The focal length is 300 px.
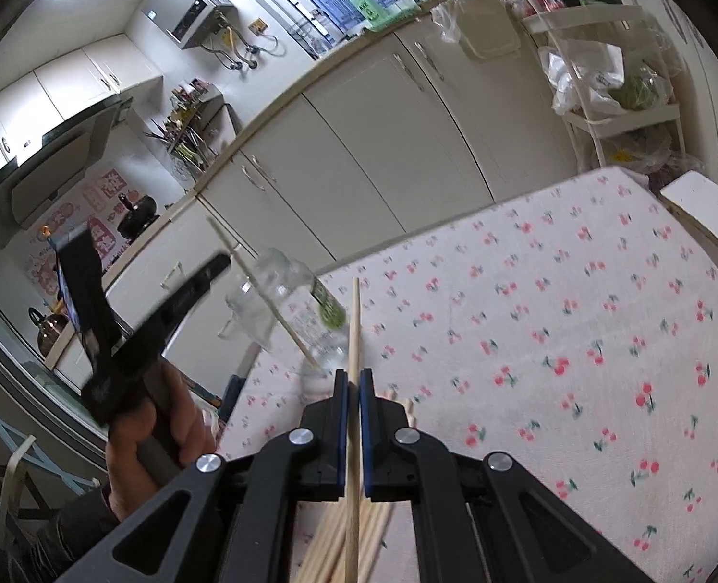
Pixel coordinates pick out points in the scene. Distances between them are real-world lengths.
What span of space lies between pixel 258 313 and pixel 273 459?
0.575 feet

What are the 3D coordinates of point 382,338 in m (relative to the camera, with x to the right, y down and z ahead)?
(0.021, 0.042, 0.264)

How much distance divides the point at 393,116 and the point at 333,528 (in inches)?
37.80

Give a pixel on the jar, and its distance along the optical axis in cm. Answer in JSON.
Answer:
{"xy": [280, 279], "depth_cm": 23.1}

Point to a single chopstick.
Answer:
(355, 322)

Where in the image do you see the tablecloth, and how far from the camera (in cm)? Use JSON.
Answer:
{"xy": [568, 298], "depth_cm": 16.9}

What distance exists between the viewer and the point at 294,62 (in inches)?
44.18

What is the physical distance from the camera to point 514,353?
0.568 feet

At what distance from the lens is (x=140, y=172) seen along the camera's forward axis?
1.42 metres

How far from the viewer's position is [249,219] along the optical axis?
1279 mm

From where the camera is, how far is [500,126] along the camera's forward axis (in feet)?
2.32

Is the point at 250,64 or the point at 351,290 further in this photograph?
the point at 250,64

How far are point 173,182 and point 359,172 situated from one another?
4.815 ft

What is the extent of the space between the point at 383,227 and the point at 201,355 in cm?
89.6

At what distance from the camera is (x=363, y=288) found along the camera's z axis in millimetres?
339

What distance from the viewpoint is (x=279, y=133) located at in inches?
36.57

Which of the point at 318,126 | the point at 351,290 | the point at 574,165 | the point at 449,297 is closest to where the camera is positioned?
the point at 449,297

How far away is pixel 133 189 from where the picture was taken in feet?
4.47

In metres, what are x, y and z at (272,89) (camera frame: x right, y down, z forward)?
(-0.446, -1.074, 1.248)

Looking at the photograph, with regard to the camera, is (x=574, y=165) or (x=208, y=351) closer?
(x=574, y=165)
